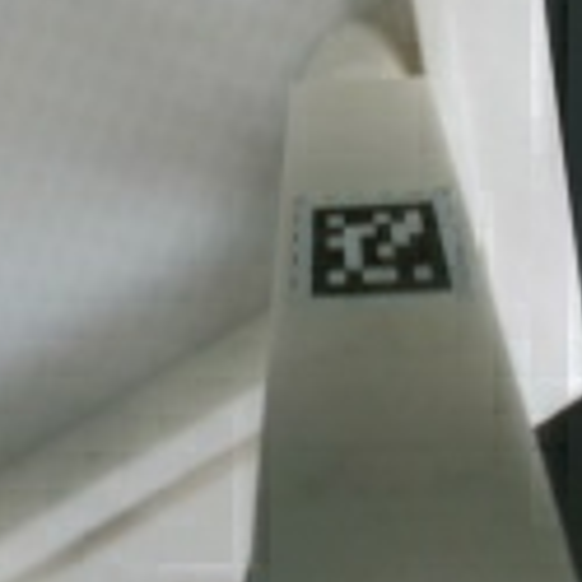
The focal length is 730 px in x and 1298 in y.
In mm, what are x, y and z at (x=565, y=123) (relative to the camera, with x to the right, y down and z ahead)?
(74, -26, 193)

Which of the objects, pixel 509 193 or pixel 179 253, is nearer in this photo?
pixel 509 193

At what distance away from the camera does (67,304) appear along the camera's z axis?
0.680ft

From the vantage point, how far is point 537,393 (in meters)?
0.18

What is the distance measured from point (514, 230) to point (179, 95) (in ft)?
0.29

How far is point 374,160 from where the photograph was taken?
0.399 ft

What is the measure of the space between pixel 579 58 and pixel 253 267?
9.3 centimetres

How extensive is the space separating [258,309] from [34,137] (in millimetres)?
63

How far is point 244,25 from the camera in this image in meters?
0.19

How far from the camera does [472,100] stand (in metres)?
0.17

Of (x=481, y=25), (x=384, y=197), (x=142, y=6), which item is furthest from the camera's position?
(x=142, y=6)

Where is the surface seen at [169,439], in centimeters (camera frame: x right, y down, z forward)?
(-3.0, 2.1, 18.9)

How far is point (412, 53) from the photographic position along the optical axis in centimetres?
17.3

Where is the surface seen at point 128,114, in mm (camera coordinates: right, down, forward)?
(-42, -26, 195)

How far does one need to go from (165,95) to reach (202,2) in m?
0.02

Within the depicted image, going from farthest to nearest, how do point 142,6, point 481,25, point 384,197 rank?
point 142,6
point 481,25
point 384,197

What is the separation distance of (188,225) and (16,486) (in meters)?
0.06

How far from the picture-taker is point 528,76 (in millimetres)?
163

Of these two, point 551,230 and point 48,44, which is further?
point 48,44

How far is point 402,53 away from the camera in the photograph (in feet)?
0.59

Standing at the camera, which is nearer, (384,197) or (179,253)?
(384,197)

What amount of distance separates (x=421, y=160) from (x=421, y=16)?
0.05 metres

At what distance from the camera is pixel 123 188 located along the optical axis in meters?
0.20
